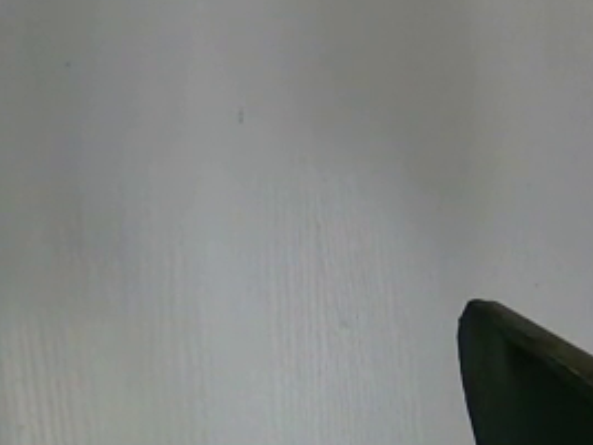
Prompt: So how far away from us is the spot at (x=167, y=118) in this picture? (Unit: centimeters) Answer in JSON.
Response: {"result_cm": 40.5}

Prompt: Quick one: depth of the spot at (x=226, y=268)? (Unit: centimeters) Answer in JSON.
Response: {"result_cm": 41.8}

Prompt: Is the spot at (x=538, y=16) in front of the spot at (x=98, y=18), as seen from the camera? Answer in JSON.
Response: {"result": false}

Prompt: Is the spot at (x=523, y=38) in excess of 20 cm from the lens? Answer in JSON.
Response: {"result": true}

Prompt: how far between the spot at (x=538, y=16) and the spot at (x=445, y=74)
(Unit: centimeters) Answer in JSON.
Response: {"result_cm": 6.5}

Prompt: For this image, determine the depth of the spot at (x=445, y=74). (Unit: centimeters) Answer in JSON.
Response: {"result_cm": 45.9}

